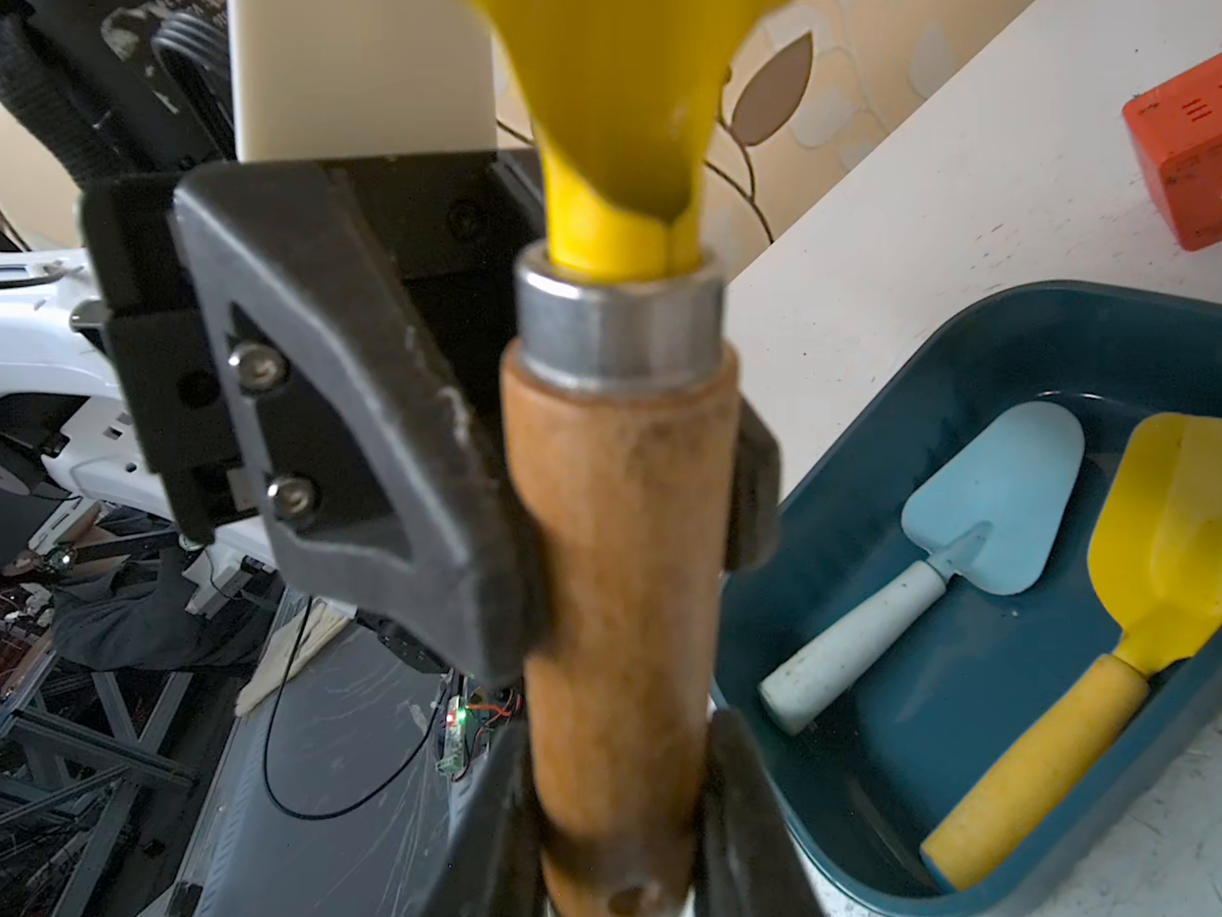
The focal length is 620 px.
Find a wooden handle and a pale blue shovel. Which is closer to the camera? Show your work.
Wooden handle: pixel (1052, 755), depth ~ 21.9 cm
Pale blue shovel: pixel (984, 516), depth ~ 29.4 cm
Comparison: 21.9 < 29.4
Answer: wooden handle
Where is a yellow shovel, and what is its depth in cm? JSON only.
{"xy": [1218, 489], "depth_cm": 22.7}
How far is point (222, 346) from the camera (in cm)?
8.8
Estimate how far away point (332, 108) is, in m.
0.112
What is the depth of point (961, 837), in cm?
22.1
